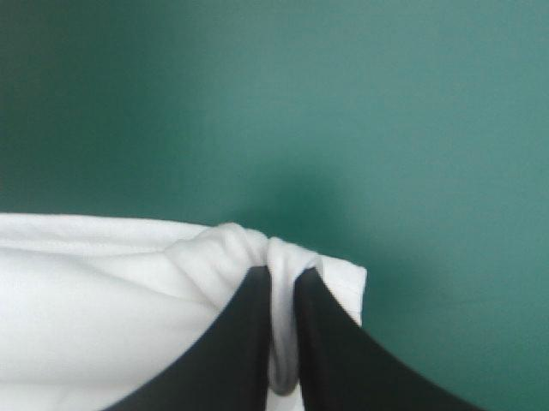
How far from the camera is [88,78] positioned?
0.578 feet

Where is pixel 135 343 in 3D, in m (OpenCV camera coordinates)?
(-0.050, 0.058, 0.156)

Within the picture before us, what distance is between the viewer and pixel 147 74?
6.87 inches

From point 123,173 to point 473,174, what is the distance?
138 mm

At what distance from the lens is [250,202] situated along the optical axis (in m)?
0.169

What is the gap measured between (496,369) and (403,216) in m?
0.067

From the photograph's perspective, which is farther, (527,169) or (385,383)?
(527,169)

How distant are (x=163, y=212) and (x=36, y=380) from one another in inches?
3.06

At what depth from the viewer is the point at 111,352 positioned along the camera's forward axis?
157mm

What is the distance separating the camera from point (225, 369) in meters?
0.071

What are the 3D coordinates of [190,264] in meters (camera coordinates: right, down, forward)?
(-0.030, 0.029, 0.154)

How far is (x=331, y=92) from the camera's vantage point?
0.170m

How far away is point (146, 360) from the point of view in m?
0.156

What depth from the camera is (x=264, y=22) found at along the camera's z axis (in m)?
0.173

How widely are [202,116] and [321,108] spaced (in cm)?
4.8

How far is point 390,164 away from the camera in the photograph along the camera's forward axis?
0.167 m

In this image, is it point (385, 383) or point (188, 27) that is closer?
point (385, 383)

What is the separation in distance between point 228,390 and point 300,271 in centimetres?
5.1

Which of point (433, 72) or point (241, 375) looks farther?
point (433, 72)

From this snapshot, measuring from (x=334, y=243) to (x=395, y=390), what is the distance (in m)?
0.104

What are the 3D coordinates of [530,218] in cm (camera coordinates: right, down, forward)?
(9.7, 1.3, 16.2)
